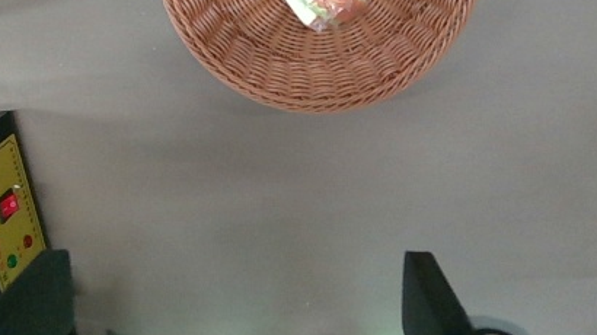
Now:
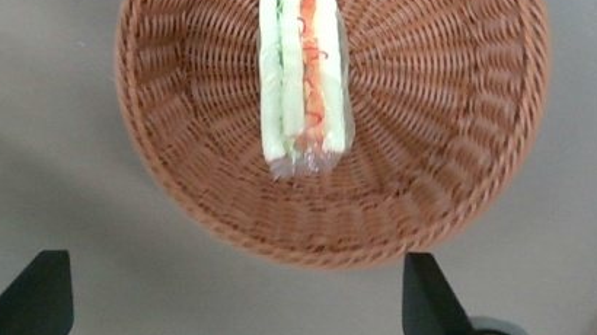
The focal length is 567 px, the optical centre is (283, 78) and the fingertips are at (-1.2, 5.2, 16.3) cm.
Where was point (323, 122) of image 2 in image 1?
out of view
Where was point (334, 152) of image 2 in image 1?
out of view
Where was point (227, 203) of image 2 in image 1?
[312, 86]
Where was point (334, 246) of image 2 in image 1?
[399, 69]
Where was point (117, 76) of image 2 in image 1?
[189, 47]
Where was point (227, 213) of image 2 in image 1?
[316, 92]
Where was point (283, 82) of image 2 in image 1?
out of view
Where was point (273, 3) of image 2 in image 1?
out of view
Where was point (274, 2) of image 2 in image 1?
out of view
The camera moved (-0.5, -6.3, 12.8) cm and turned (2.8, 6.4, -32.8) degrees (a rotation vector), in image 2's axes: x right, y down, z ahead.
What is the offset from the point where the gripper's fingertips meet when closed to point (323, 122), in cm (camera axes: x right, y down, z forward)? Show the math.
Same point in image 1: out of view, so can't triangulate
Depth by eye ≈ 32.0 cm
Right of the camera = (x - centre x) * depth / focal length = (323 - 283) * 32.0 / 567 = 2.3 cm
Down from the camera = (y - centre y) * depth / focal length = (122 - 78) * 32.0 / 567 = 2.5 cm
Offset = (right, down, depth) - fingertips = (2.3, 2.5, 32.0) - (-1.2, 5.2, 16.3) = (3.5, -2.7, 15.7) cm
Is that point where the fingertips would close? no
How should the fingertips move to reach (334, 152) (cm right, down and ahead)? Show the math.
Same point in image 1: out of view, so can't triangulate
Depth by eye ≈ 31.8 cm
Right of the camera = (x - centre x) * depth / focal length = (334 - 283) * 31.8 / 567 = 2.9 cm
Down from the camera = (y - centre y) * depth / focal length = (152 - 78) * 31.8 / 567 = 4.2 cm
Offset = (right, down, depth) - fingertips = (2.9, 4.2, 31.8) - (-1.2, 5.2, 16.3) = (4.1, -1.0, 15.5) cm
Is that point where the fingertips would close? no
